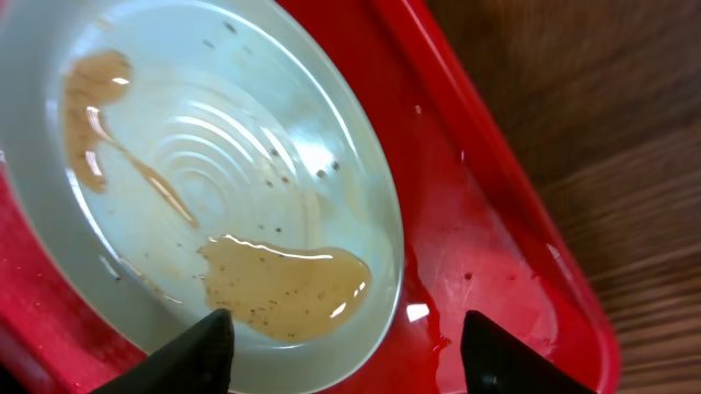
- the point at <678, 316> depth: 11.0 cm
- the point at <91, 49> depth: 14.0 cm
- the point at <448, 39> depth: 10.1 cm
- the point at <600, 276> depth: 11.3 cm
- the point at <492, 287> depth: 12.5 cm
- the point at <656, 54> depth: 8.7 cm
